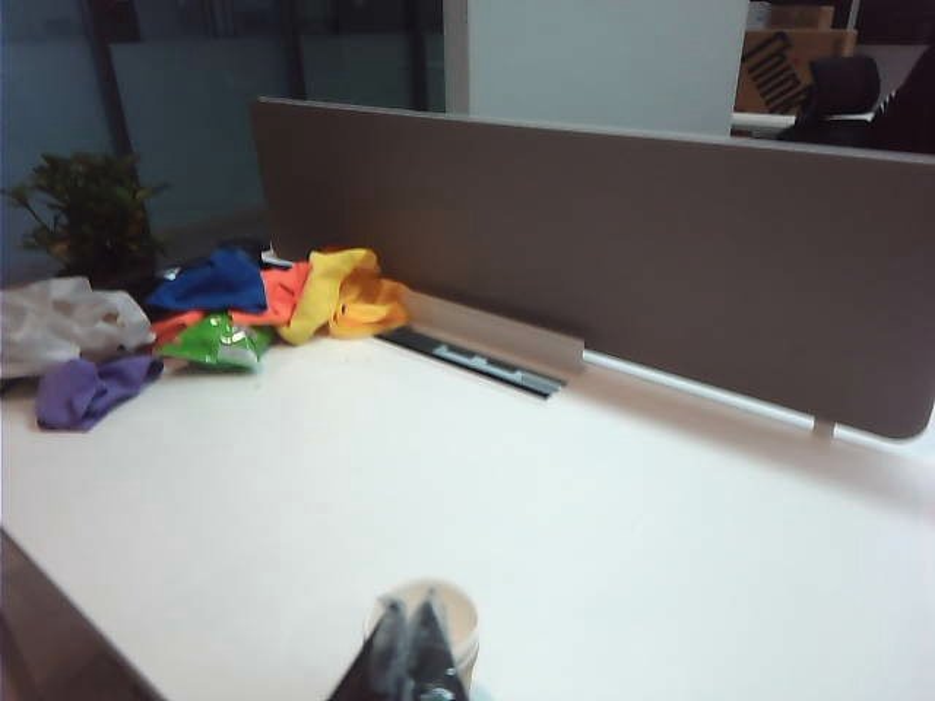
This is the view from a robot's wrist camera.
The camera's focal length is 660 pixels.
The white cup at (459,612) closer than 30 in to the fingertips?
yes
